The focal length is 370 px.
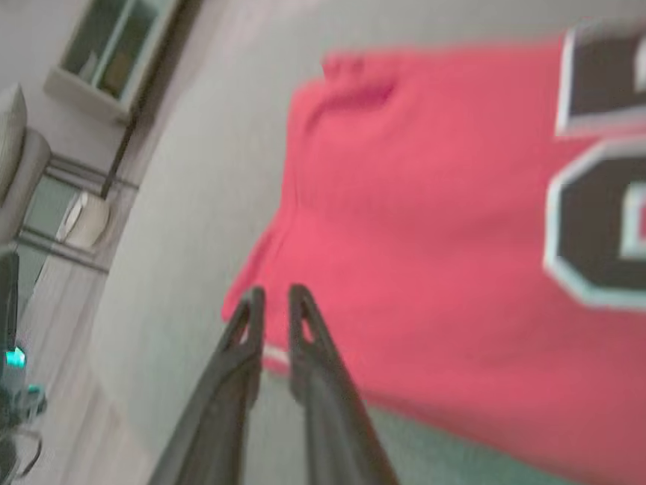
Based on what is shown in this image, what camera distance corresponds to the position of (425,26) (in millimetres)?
214

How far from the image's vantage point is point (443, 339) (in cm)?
12.2

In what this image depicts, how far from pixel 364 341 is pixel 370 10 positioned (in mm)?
226

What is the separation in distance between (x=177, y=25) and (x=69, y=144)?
99.6 centimetres

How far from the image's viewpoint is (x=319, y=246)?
180mm

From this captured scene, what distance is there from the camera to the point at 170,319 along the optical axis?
0.31 meters

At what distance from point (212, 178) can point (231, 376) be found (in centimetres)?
29.0

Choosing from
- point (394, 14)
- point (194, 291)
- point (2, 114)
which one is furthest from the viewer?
point (2, 114)

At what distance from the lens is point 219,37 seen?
1618 millimetres

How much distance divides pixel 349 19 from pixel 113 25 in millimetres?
2024

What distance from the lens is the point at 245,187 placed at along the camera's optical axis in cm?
28.4

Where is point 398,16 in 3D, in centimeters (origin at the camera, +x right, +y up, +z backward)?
(4.4, 13.5, -23.4)

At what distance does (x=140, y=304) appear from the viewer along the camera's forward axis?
376mm

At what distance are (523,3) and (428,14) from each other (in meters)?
0.06

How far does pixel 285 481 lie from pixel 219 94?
37.8 centimetres

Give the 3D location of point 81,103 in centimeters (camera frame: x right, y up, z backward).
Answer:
(-121.0, 70.4, -173.7)

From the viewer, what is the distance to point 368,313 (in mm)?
144

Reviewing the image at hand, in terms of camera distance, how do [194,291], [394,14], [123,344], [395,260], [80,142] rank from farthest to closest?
[80,142]
[123,344]
[194,291]
[394,14]
[395,260]

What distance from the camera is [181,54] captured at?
1942mm

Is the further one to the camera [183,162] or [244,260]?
[183,162]

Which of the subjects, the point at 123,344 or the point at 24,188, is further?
the point at 24,188

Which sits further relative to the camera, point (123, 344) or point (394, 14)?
point (123, 344)

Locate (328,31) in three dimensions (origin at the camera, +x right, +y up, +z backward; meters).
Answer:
(0.003, 0.158, -0.288)
